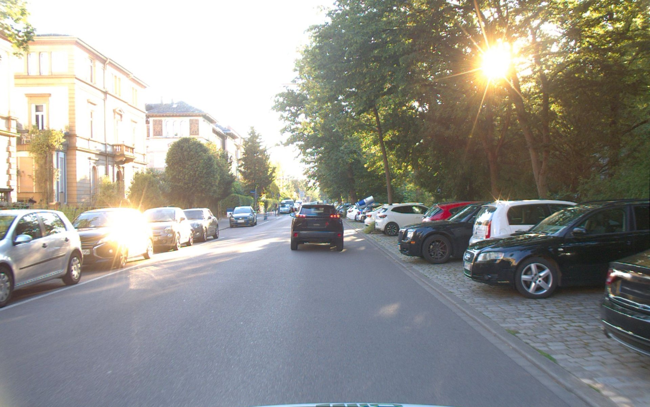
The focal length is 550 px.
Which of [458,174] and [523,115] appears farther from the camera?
[458,174]

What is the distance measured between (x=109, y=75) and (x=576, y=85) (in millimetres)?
36461

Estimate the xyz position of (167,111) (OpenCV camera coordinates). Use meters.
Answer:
(-22.62, -11.74, 75.79)

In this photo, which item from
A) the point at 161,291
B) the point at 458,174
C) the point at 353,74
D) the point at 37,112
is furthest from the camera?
the point at 37,112

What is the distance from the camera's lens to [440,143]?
1091 inches

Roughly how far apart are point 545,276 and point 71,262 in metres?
8.80

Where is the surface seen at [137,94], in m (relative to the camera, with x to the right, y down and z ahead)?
(-18.10, -9.50, 51.41)

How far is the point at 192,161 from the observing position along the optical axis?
141 ft

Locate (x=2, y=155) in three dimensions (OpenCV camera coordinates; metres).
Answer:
(-17.55, -2.31, 29.32)

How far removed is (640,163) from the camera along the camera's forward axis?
1609 centimetres

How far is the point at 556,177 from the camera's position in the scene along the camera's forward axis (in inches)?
889

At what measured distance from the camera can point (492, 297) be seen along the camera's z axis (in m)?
8.54

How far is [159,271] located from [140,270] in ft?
2.80

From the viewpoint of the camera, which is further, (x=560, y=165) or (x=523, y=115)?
(x=560, y=165)

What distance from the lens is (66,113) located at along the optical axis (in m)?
38.3

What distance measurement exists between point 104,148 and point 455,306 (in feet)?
134

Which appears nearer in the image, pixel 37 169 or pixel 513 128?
pixel 513 128

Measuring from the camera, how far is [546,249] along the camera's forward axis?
27.5 ft

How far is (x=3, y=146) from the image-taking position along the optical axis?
29370mm

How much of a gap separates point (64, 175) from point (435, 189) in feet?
83.2

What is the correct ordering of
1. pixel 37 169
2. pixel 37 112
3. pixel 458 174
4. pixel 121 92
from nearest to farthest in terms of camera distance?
pixel 458 174 < pixel 37 169 < pixel 37 112 < pixel 121 92

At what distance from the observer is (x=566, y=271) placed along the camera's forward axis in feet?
28.2

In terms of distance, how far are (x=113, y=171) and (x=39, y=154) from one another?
8.28m
